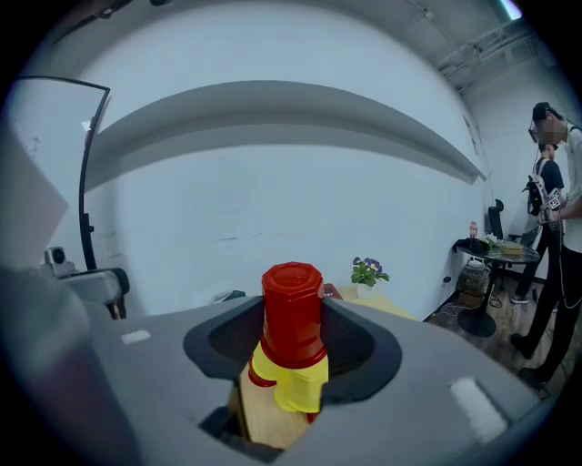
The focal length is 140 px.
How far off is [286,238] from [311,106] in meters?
0.54

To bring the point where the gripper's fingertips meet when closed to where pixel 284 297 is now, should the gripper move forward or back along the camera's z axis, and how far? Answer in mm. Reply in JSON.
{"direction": "back", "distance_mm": 26}

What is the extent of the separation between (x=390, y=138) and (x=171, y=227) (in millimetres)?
1128

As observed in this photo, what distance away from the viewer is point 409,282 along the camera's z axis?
676 millimetres

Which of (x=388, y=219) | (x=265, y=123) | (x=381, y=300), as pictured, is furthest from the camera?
(x=388, y=219)

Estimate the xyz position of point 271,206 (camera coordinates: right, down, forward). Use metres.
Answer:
(-0.078, -0.090, 0.489)

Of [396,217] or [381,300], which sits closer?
[381,300]

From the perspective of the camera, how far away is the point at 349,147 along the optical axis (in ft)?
1.75

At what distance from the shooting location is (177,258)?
0.43 meters

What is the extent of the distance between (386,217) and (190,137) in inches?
36.74

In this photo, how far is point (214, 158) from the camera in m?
0.43

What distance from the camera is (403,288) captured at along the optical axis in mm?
666

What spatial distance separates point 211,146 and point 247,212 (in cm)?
29.3

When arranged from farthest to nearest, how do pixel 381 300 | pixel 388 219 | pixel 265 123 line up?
pixel 388 219 → pixel 265 123 → pixel 381 300

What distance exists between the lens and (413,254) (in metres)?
0.66

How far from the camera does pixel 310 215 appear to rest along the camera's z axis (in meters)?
0.52

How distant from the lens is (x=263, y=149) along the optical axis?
0.47 metres

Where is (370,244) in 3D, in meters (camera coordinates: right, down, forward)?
(0.358, 0.063, 0.582)

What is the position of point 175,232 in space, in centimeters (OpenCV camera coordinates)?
(-44.2, 0.7, 42.1)

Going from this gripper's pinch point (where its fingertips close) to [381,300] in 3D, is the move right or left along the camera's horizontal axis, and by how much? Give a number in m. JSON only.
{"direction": "right", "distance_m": 0.318}

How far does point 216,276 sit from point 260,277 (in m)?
0.17

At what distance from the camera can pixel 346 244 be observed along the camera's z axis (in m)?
0.56

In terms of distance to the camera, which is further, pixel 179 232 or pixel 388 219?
pixel 388 219

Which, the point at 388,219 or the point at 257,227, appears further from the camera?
the point at 388,219

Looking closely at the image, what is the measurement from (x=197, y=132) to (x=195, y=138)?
29mm

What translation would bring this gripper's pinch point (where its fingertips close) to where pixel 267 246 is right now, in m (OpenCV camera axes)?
(-0.086, 0.004, 0.390)

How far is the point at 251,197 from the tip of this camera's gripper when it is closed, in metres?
0.43
